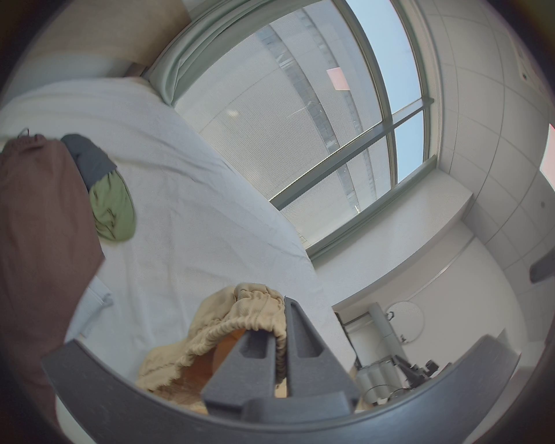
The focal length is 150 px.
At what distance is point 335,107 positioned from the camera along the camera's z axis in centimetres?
112.8

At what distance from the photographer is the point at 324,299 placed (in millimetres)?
1033

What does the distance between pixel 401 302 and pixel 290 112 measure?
291.2 centimetres

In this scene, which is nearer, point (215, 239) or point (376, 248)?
point (215, 239)

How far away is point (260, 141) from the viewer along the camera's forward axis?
47.19 inches

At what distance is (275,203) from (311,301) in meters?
1.069

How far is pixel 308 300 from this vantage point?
2.520ft

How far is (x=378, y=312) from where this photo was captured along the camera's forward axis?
1619mm

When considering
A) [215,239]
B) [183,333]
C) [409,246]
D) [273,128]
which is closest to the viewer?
[183,333]

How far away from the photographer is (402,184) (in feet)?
5.701

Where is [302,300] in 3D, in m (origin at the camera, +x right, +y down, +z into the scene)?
(0.127, 0.399, 0.704)

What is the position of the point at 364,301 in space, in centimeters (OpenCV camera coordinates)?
(141.5, 128.8, 204.6)

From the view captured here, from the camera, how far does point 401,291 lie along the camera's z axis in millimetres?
1791

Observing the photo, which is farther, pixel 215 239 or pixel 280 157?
pixel 280 157

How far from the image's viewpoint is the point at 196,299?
0.281m

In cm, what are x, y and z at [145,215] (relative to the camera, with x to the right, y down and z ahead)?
(-30.4, -1.5, 27.7)

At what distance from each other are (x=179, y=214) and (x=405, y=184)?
2568mm

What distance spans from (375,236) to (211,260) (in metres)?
2.118

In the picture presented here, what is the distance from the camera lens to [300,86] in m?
0.955

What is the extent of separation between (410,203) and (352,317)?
1.974m

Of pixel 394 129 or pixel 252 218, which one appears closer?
pixel 252 218

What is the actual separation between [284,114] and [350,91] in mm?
696

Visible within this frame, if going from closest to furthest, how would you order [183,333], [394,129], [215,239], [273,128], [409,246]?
[183,333]
[215,239]
[273,128]
[394,129]
[409,246]
